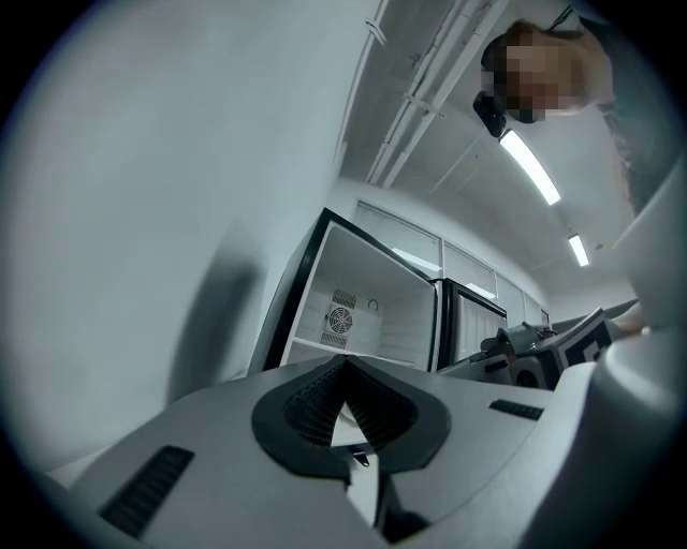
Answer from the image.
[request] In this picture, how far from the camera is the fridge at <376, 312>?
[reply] The estimated depth of the fridge at <376, 312> from the camera is 59.3 cm.
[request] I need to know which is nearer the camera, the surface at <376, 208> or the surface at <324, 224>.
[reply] Measured from the camera, the closer of the surface at <376, 208> and the surface at <324, 224> is the surface at <324, 224>.
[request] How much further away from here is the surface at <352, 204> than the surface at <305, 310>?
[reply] The offset in depth of the surface at <352, 204> relative to the surface at <305, 310> is 113.5 cm.
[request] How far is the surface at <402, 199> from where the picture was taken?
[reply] In this image, the depth of the surface at <402, 199> is roughly 183.3 cm.
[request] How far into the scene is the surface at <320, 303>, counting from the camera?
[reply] The surface at <320, 303> lies at roughly 49.3 cm from the camera.
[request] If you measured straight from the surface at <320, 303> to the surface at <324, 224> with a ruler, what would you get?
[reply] Measured in 3D, the distance from the surface at <320, 303> to the surface at <324, 224> is 26.2 cm.
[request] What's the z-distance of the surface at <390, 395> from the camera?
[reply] The range from the camera to the surface at <390, 395> is 6.5 cm.
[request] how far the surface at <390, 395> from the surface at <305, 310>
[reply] The direct distance between the surface at <390, 395> and the surface at <305, 310> works out to 42.3 cm.
